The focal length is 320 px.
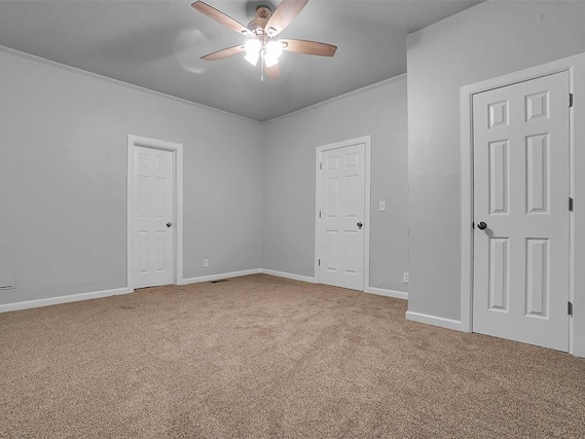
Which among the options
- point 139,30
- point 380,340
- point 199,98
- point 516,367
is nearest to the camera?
point 516,367

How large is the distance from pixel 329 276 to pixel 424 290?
2.01 m

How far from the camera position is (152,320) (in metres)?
3.16

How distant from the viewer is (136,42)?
3343mm

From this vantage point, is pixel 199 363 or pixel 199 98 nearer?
pixel 199 363

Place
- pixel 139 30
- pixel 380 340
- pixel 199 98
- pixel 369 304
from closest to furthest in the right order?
pixel 380 340 → pixel 139 30 → pixel 369 304 → pixel 199 98

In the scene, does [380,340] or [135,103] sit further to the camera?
[135,103]

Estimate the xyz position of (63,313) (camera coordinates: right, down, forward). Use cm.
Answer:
(-242, 99, 339)

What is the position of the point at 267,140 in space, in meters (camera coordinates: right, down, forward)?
(-0.46, -1.48, 6.02)

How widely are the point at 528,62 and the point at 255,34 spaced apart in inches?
87.8

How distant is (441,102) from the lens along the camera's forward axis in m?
3.01

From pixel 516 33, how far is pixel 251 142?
4210 mm

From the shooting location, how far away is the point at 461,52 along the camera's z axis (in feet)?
9.50

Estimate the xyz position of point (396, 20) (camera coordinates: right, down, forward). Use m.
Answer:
(0.95, -1.84, 2.98)

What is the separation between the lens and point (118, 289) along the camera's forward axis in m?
4.27

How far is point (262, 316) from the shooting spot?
329cm

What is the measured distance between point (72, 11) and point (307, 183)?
3539 millimetres

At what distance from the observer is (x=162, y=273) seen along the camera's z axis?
4.85 metres

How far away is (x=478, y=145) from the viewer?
280 cm

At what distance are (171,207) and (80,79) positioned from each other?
198 centimetres

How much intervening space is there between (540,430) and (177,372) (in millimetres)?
1960

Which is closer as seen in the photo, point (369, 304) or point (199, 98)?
point (369, 304)

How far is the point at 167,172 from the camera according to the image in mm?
4897
